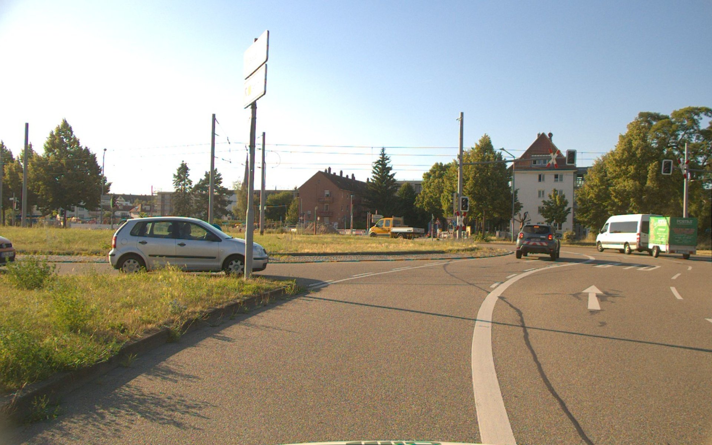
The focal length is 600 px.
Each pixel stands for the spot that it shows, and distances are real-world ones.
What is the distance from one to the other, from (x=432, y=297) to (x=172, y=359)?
7125 mm

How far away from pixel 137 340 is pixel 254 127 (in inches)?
279

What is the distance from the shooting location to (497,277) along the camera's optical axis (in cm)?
1780

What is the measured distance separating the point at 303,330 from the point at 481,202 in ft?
211

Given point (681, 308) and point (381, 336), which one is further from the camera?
point (681, 308)

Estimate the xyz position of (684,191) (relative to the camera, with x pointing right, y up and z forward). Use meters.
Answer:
(26.58, 2.15, 49.30)

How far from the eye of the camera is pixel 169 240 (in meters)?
14.5

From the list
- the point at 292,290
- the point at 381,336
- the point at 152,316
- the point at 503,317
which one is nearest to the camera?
the point at 152,316

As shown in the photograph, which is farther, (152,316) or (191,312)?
(191,312)

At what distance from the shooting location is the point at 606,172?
229ft

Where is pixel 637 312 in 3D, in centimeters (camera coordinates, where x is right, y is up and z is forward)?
(531, -172, 1153)

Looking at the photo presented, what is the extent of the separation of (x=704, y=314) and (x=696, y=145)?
5345 cm

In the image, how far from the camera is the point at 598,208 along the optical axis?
2720 inches

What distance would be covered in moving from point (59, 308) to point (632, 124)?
58.6 m

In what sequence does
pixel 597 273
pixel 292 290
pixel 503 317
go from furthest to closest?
pixel 597 273 > pixel 292 290 > pixel 503 317

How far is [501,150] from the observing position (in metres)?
66.8

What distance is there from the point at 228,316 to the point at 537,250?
20604mm

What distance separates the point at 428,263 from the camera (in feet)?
72.1

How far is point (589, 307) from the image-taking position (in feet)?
38.2

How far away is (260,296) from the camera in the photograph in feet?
34.9

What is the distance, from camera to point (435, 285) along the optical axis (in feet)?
49.2

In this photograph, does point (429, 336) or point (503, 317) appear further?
point (503, 317)

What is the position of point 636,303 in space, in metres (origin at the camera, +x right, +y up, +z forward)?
(5.84, -1.73, 12.76)
